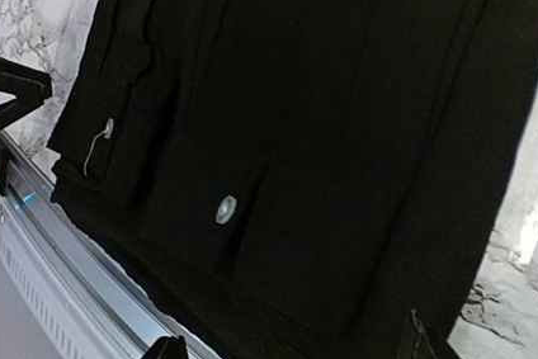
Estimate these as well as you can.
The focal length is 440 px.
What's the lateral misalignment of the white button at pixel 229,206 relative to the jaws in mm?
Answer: Just about 21 mm left.
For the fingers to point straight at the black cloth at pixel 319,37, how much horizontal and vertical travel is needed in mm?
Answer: 15 mm right and 49 mm up.
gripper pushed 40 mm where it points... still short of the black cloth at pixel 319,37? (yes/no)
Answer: yes
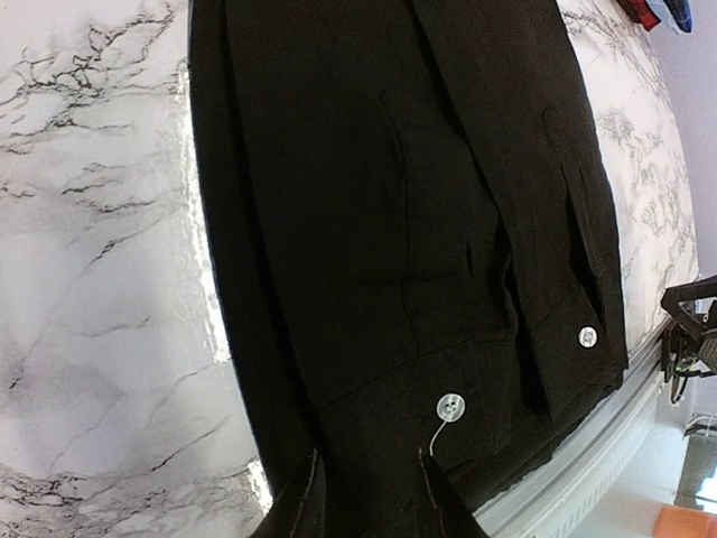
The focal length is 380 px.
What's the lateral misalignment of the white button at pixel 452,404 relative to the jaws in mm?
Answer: Just about 34 mm right.
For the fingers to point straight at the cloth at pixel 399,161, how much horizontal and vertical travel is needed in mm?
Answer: 12 mm right and 68 mm up.
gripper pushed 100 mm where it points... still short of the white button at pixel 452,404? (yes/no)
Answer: no
